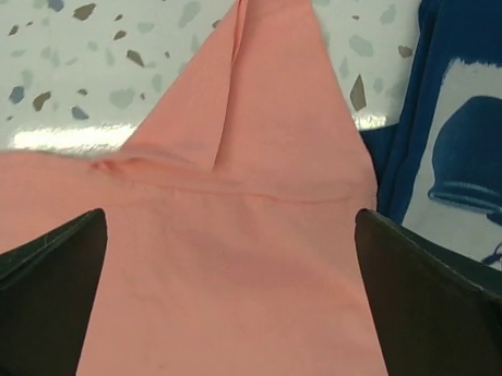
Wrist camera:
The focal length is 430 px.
The gripper's remaining advance to be level with the navy blue printed t-shirt at (487, 118) is 5 in.
